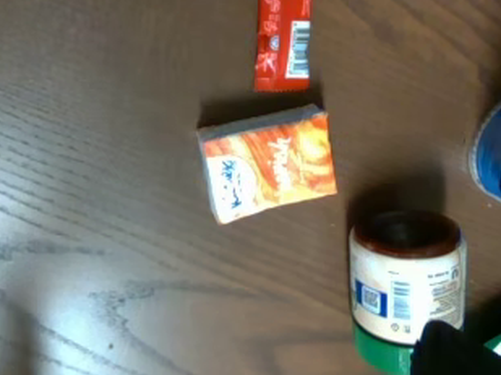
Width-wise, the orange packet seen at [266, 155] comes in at 7.1 cm.
